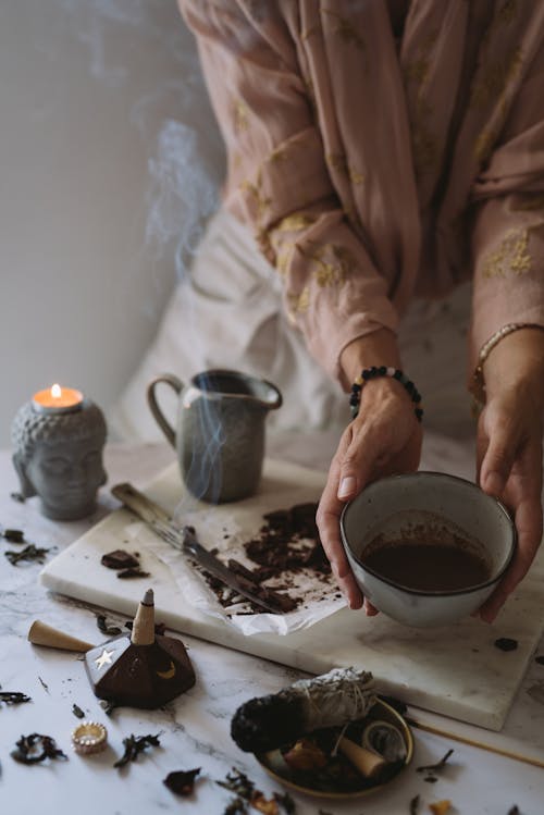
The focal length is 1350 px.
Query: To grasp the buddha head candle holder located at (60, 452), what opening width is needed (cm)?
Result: 8.0 centimetres
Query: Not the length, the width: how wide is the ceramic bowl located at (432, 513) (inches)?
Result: 5.3 inches
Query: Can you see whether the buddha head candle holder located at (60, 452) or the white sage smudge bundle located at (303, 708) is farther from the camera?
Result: the buddha head candle holder
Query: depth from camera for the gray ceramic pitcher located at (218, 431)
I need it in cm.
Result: 121.3 centimetres
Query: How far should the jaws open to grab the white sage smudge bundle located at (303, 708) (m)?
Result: 0.036 metres
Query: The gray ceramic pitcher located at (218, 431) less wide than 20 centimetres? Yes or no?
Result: yes
